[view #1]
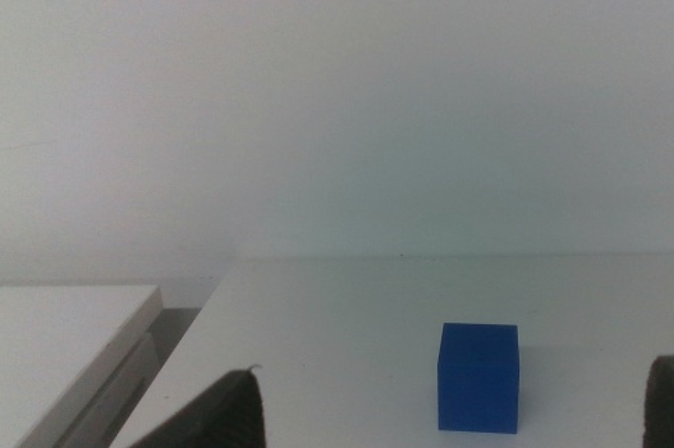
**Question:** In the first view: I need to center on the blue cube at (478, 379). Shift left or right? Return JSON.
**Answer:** {"estimate": "right"}

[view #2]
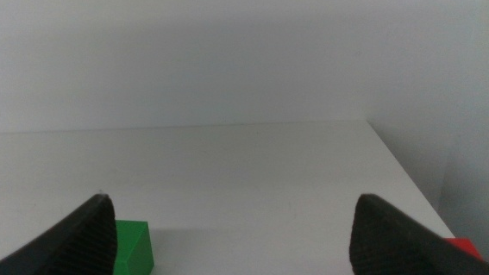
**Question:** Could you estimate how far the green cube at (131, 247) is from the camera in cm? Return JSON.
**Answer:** {"estimate_cm": 32}

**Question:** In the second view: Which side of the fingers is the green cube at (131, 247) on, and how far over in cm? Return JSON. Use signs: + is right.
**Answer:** {"right_cm": -7}

